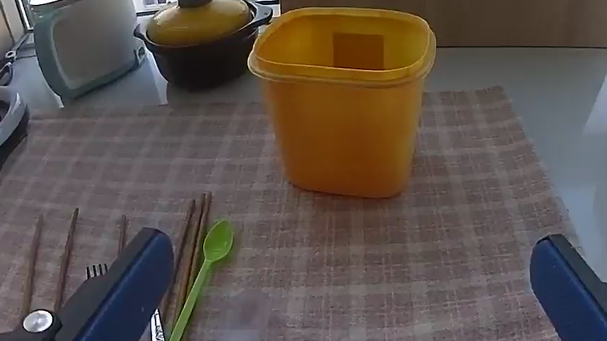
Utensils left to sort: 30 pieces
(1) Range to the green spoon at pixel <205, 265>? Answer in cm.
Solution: 32.1
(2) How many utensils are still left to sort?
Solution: There are 30 pieces left to sort.
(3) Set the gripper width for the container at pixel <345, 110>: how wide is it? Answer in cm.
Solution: 12.6
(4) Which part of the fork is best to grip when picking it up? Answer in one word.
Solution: Handle
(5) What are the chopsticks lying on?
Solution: They are lying on a checked cloth spread over a table.
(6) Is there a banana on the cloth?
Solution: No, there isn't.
